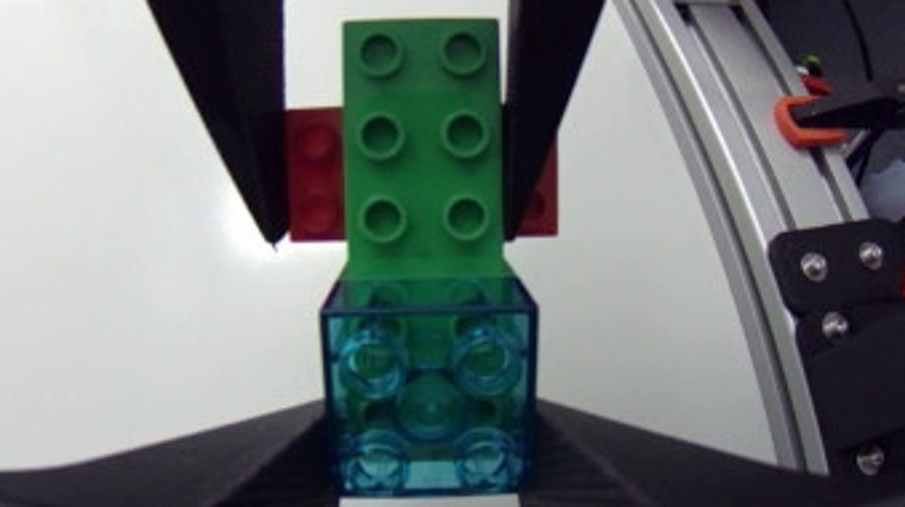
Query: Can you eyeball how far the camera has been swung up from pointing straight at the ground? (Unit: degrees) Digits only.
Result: 26
